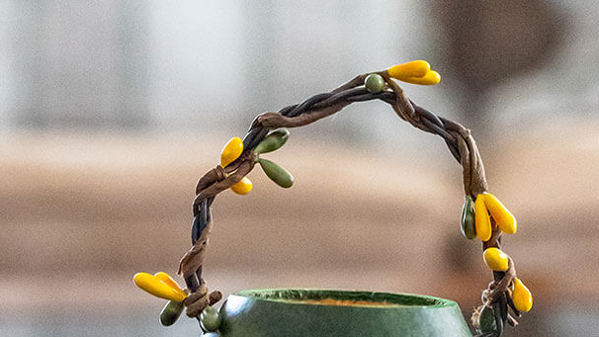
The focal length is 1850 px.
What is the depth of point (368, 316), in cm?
46.8
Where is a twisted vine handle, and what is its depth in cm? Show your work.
Pixel: (323, 107)
Edge pixels: (195, 203), (493, 195)
Size in the image = √((493 − 195)² + (203 − 195)²) = 298 px
Real size ≈ 7.6 cm
Depth = focal length × real size ÷ size in the image = 1850 × 7.6 ÷ 298 = 47.2 cm
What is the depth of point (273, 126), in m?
0.465
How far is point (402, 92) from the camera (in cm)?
46.0
